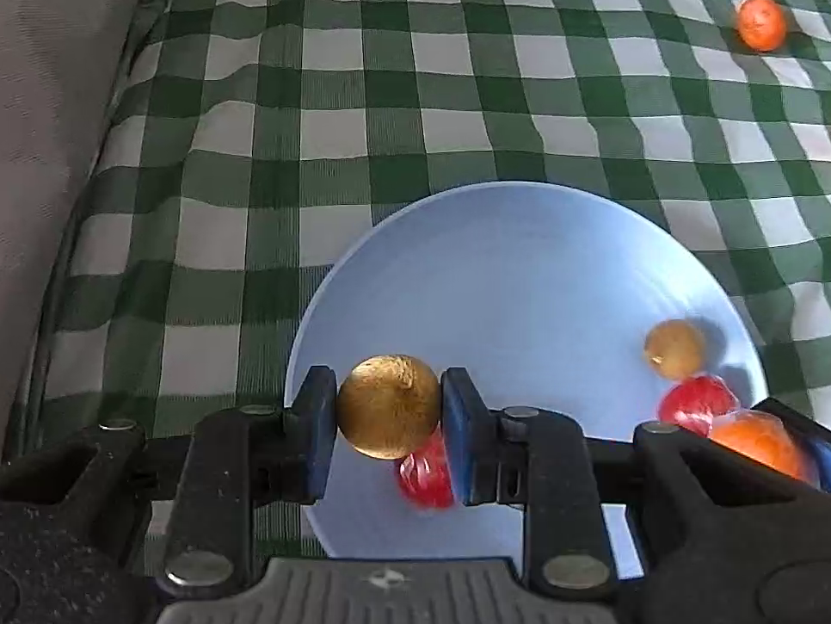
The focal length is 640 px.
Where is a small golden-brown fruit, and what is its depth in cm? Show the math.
Location: (388, 397)
Edge pixels: (387, 355), (387, 459)
Span in pixels = 459 - 355 = 104 px
True span ≈ 2.2 cm
Depth = focal length * true span / span in pixels = 640 * 2.2 / 104 = 13.5 cm
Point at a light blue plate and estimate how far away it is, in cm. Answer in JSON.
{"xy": [536, 288], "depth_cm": 26.5}
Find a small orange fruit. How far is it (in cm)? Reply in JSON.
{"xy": [760, 24], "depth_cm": 35.3}
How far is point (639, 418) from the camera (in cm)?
23.8
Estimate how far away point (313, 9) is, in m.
0.35
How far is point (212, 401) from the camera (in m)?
0.23
